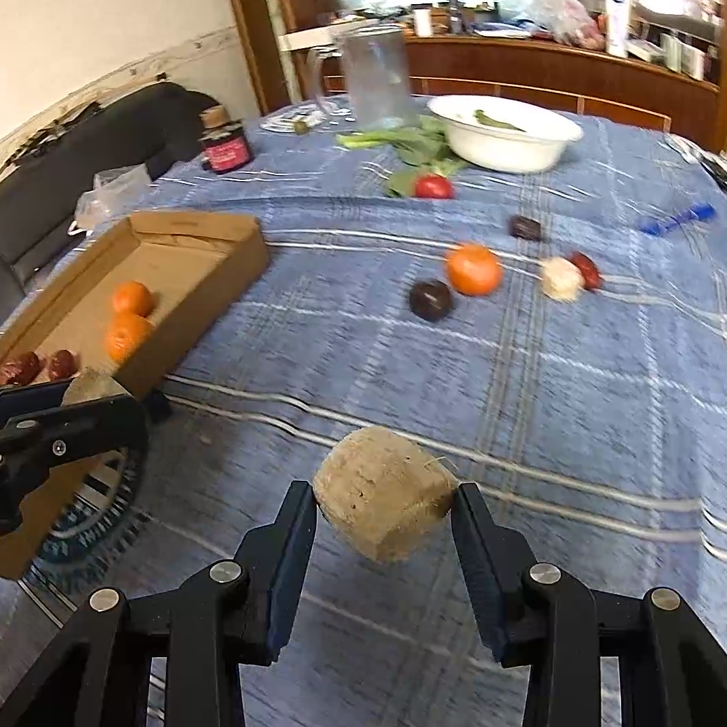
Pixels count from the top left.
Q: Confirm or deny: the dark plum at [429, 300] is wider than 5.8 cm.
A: no
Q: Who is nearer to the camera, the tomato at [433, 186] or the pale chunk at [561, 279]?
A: The nearer one is the pale chunk.
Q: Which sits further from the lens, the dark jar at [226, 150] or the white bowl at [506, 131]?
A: The dark jar sits farther back.
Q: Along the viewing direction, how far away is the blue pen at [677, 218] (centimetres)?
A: That's 28 cm.
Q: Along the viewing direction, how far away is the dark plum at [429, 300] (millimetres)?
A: Close to 233 mm.
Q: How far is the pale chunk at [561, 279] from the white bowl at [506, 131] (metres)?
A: 0.17 m or so.
